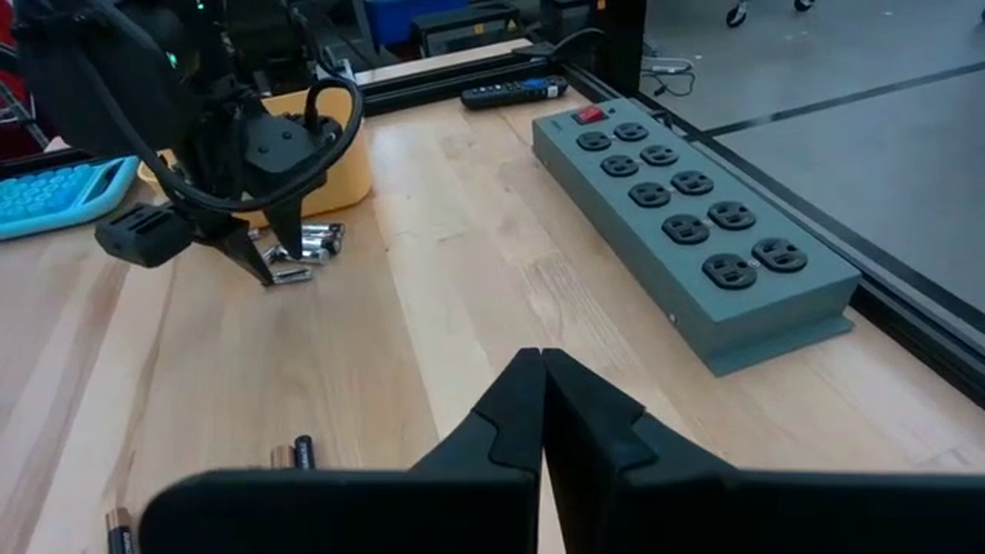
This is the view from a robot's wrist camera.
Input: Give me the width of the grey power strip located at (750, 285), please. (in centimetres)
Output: About 11.4 cm across.
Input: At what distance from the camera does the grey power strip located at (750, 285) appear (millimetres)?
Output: Maybe 313 mm.
